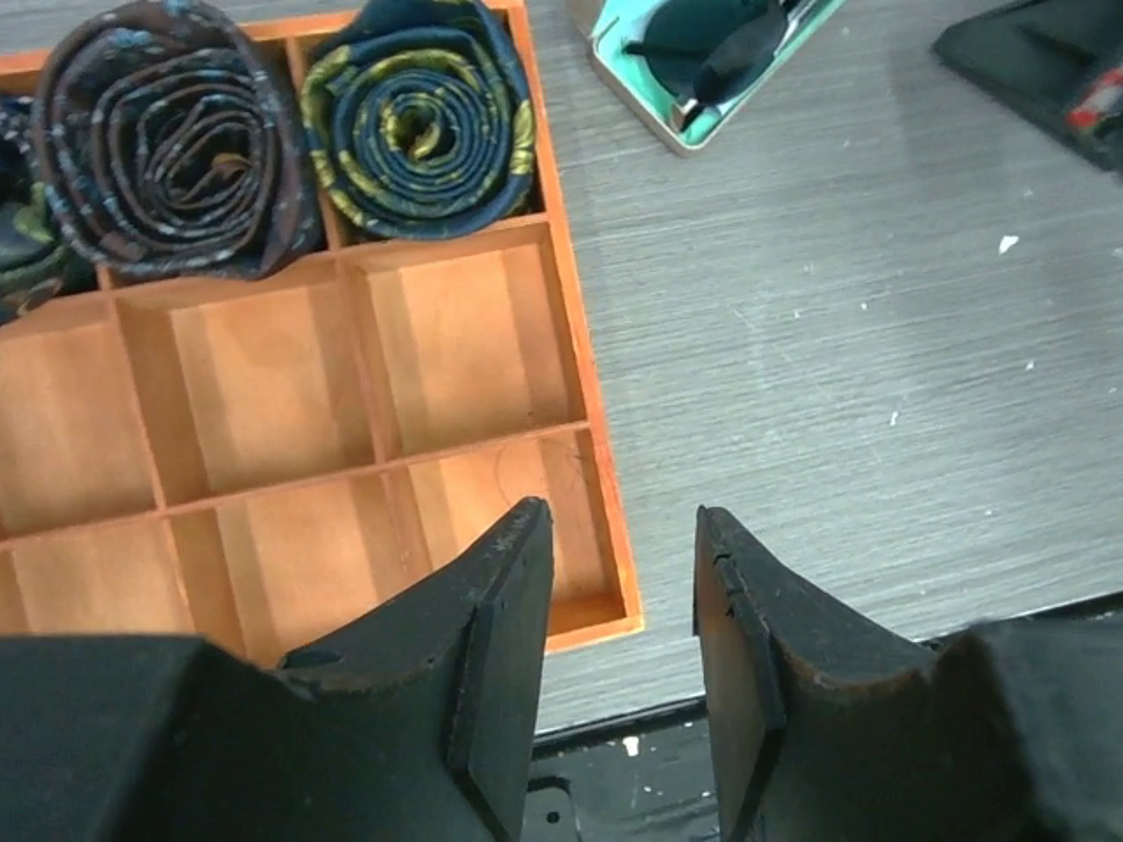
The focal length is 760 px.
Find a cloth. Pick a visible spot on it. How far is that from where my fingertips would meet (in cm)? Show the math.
Where the fingertips would meet: pixel (620, 517), depth ≈ 14.9 cm
Cloth: pixel (176, 174), depth ≈ 28.9 cm
Forward = object depth - fingertip depth = 28.9 - 14.9 = 14.0 cm
Right of the fingertips ≈ -17.3 cm
Down from the fingertips ≈ -11.5 cm
Total distance = √(forward² + right² + down²) = √(14.0² + (-17.3)² + (-11.5)²) = 25.1 cm
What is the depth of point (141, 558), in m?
0.325
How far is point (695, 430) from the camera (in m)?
0.361
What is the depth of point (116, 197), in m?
0.272
